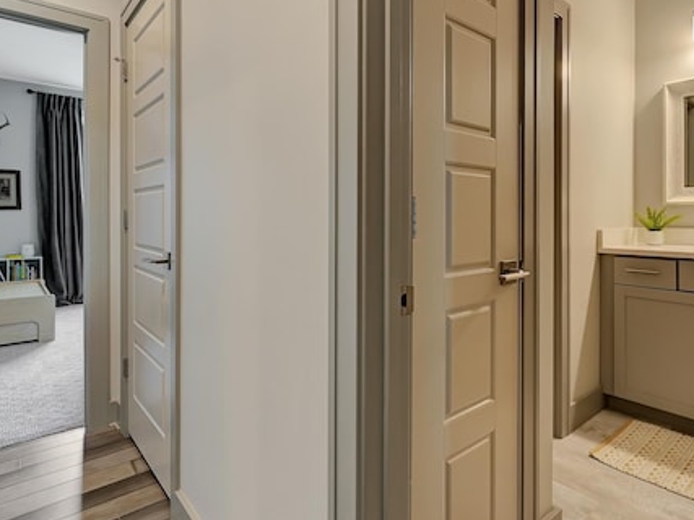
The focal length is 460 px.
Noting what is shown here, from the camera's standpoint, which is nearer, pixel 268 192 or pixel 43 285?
pixel 268 192

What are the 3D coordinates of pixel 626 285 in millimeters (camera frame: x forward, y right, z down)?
(2433, 1560, 137)

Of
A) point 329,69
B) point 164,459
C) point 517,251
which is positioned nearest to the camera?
point 329,69

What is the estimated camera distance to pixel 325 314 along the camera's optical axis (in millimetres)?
929

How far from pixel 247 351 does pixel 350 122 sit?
71cm

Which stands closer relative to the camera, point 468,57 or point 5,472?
point 468,57

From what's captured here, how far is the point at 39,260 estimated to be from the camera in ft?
18.6

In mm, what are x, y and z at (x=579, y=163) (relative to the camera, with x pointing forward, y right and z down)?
(2335, 1255, -523)

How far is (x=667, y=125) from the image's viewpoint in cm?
260

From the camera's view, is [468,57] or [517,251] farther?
[517,251]

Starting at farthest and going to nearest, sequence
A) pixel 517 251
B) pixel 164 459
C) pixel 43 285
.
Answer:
pixel 43 285, pixel 164 459, pixel 517 251

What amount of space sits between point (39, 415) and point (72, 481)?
88 cm

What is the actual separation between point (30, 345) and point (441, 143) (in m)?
4.37

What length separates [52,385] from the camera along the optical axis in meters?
3.20

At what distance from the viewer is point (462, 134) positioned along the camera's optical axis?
1123 mm

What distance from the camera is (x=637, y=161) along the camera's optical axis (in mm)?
2749

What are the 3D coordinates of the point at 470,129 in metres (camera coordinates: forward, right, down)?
(1.16, 0.33, -0.35)

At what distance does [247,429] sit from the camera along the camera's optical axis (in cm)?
126

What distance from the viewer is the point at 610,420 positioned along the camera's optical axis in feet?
8.15

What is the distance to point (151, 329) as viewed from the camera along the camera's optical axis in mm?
2085

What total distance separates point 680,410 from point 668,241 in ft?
3.35

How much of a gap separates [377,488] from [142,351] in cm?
168

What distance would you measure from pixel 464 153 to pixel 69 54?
4912mm
